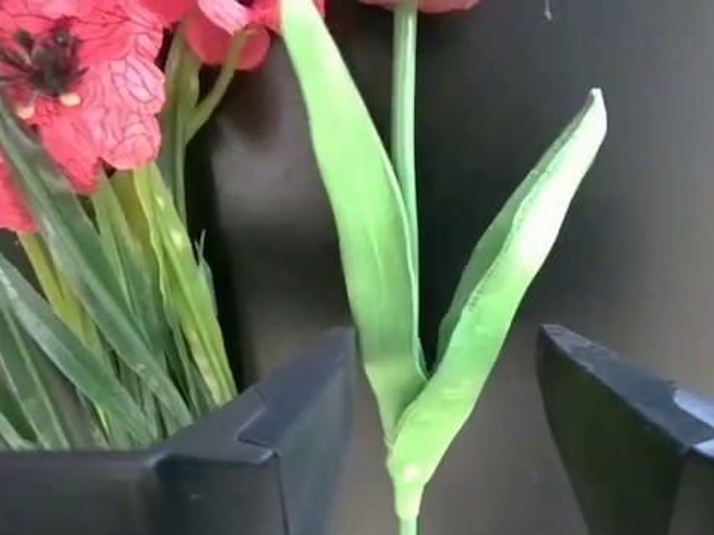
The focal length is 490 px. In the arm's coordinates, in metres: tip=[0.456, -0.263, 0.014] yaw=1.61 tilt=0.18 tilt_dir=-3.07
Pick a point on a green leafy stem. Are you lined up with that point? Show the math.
Green leafy stem: pixel (407, 303)
Going straight down, the gripper lands at: (458, 349)
Gap right in the image: about -0.012 m
Gap up in the image: about 0.011 m
Image right, in the arm's axes = (cos(yaw), sin(yaw)) = (cos(1.61), sin(1.61)) = (-0.039, 0.999)
Image up, in the arm's axes = (-sin(yaw), cos(yaw)) = (-0.999, -0.039)
Move = gap right * image right + gap up * image up = -0.012 * (-0.039, 0.999) + 0.011 * (-0.999, -0.039) = (-0.011, -0.012) m
New position = tip + move = (0.456, -0.263) + (-0.011, -0.012) = (0.445, -0.275) m
Distance to move = sqrt((-0.011)^2 + (-0.012)^2) = 0.016 m
Lined up (within 0.02 m)? 0.016 < 0.02, so yes
